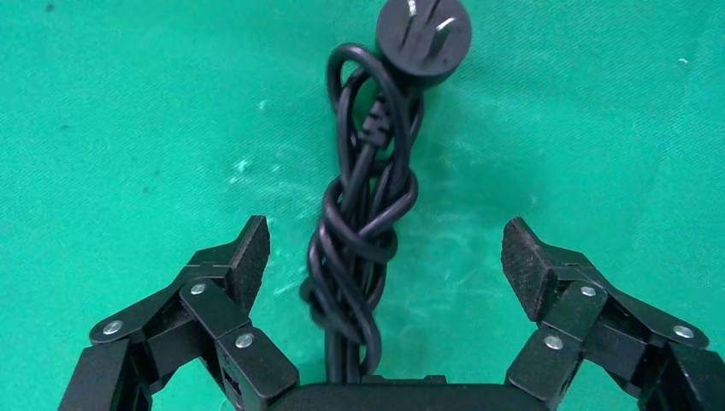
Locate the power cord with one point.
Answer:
[362,232]

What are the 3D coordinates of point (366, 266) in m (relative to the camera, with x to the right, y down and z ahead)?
(0.001, 0.025, 0.162)

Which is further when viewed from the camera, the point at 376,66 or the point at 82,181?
the point at 82,181

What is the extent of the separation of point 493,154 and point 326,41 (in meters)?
0.10

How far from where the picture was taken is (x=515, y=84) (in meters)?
0.17

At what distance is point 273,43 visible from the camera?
17.2cm

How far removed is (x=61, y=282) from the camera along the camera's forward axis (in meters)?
0.20

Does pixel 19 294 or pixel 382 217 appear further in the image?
pixel 19 294

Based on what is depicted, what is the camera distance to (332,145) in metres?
0.18

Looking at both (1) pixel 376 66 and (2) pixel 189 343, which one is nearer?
(2) pixel 189 343

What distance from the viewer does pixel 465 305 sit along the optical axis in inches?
7.77

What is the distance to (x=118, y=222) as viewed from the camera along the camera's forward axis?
0.623 ft

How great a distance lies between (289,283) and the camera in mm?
196

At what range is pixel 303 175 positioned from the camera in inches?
7.25

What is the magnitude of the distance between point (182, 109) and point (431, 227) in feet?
0.44

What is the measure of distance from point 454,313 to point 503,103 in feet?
0.36

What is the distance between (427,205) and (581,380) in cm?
13.3

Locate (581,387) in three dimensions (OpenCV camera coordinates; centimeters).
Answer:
(12.2, 9.9, 20.6)
